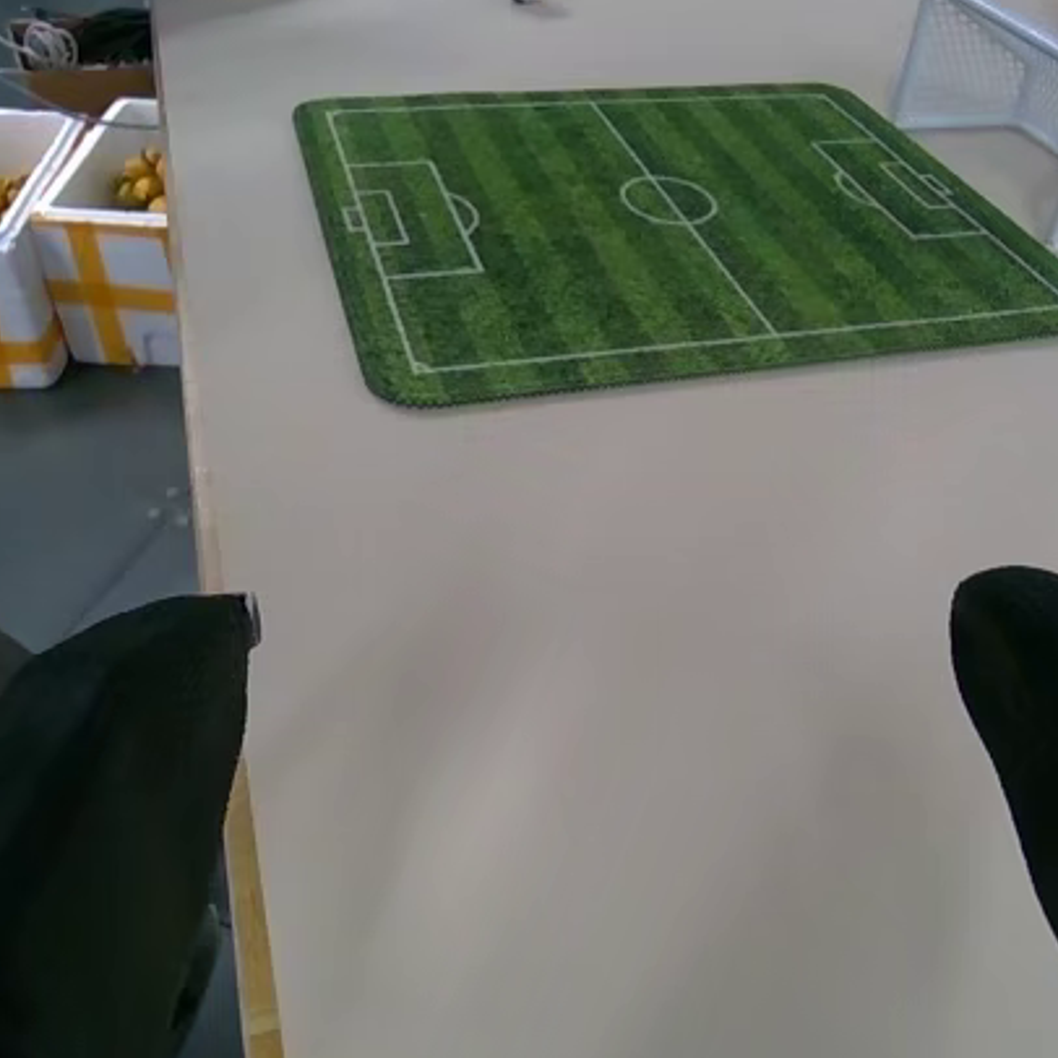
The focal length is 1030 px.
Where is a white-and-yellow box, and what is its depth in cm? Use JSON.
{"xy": [76, 220], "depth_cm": 137.5}
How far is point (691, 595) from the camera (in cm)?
21.4
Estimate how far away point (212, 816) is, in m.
0.090
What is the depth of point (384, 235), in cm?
31.8
